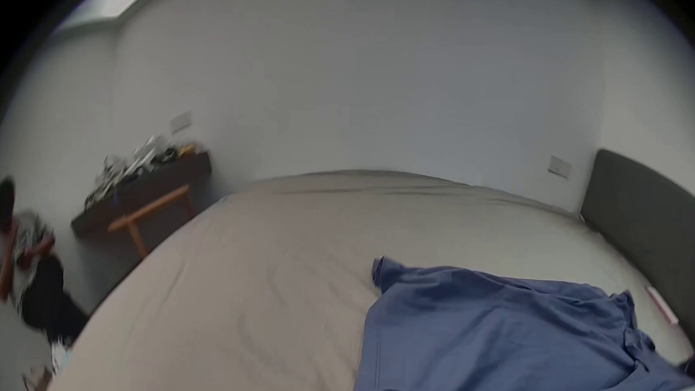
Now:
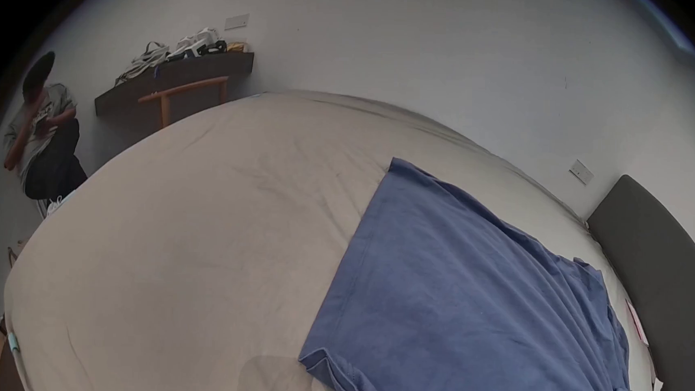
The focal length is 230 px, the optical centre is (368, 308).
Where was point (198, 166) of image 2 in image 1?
[181, 339]
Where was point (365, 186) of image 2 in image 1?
[355, 329]
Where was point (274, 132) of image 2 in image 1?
[245, 264]
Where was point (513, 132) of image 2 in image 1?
[481, 155]
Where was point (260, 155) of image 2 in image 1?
[237, 311]
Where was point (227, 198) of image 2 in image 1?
out of view
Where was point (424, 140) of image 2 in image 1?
[400, 209]
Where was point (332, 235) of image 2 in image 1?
out of view
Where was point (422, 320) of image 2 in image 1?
out of view
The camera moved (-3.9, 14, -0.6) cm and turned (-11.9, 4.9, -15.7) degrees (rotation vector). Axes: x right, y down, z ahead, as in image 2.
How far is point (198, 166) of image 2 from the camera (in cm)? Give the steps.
Match in image 1: (181, 339)
Lens distortion: too large to triangulate
Estimated depth ~ 26.4 cm
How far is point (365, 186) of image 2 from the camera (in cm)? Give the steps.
Match in image 1: (355, 329)
Lens distortion: too large to triangulate
Estimated depth ~ 32.1 cm
